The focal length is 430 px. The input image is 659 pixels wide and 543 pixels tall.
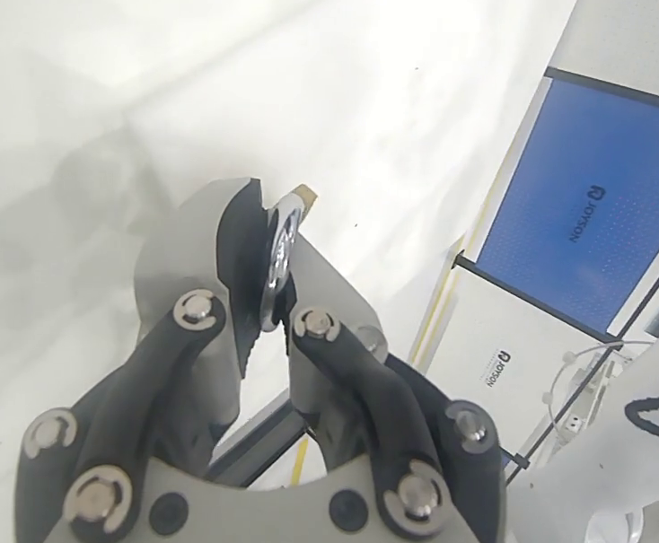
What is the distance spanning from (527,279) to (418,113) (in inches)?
136.21

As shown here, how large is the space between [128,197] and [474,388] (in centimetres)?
441.1

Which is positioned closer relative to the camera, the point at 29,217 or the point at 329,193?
the point at 29,217

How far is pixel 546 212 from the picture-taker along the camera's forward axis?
3107 mm

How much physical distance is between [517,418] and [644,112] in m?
2.65

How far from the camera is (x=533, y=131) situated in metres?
2.91

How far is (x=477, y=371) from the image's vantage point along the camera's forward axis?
4075 mm

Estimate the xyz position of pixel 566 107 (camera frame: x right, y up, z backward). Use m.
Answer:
(1.480, 1.024, -2.722)

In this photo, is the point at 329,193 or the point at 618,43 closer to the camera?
the point at 329,193

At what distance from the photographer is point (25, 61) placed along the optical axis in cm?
8.6

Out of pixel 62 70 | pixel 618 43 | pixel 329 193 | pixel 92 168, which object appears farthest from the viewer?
pixel 618 43

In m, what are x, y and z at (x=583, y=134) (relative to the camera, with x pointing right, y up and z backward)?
(1.575, 0.852, -2.734)

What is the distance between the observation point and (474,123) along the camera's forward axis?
359 millimetres

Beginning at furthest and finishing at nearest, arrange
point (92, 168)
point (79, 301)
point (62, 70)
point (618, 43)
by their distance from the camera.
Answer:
1. point (618, 43)
2. point (79, 301)
3. point (92, 168)
4. point (62, 70)

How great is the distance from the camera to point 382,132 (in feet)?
0.79

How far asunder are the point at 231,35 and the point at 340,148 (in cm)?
9.6

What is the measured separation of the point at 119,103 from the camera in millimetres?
111

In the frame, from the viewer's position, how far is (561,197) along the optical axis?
299.5cm

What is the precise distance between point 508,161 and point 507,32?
3.08m

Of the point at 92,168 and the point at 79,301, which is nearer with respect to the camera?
the point at 92,168

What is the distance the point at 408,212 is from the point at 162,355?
288 mm

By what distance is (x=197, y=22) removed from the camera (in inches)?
4.54

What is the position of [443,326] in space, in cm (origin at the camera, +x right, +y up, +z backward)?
(102.5, -48.4, -410.6)
